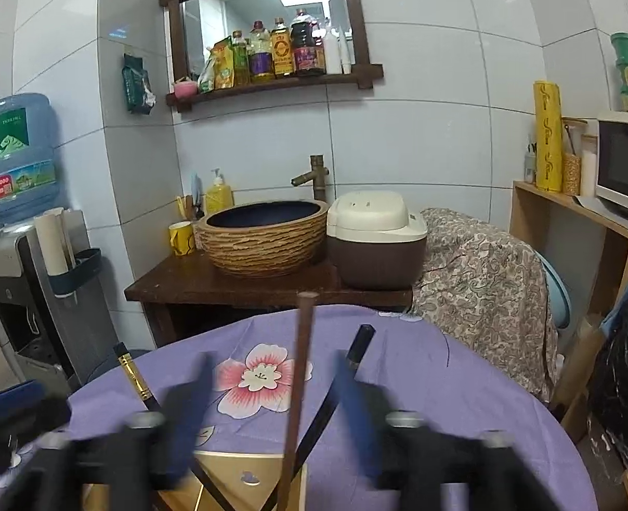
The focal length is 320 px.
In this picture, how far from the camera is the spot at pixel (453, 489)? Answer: approx. 0.255 meters
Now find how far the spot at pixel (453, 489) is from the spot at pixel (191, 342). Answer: approx. 0.494 meters
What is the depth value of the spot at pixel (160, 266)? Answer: approx. 0.983 meters
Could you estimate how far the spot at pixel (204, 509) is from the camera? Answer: approx. 0.157 meters
